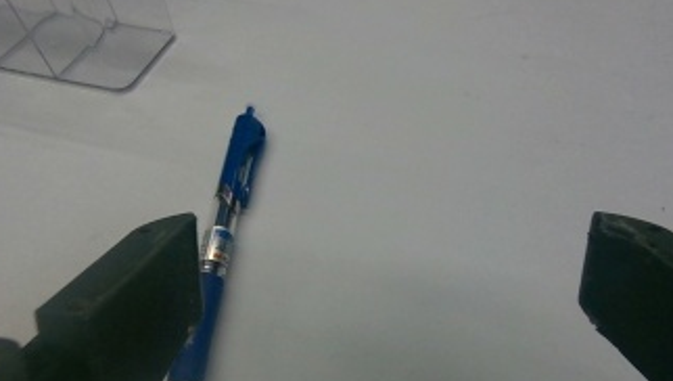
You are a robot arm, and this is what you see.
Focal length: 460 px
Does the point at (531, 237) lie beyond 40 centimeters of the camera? No.
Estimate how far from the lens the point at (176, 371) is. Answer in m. It's roughly 0.145 meters from the lens.
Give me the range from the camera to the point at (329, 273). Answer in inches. Roughly 7.0 inches.
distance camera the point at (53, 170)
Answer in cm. Roughly 21.2 centimeters from the viewpoint.
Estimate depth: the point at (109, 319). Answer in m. Close to 0.065 meters.
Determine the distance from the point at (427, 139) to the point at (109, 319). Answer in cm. I'd say 18.0 centimeters.
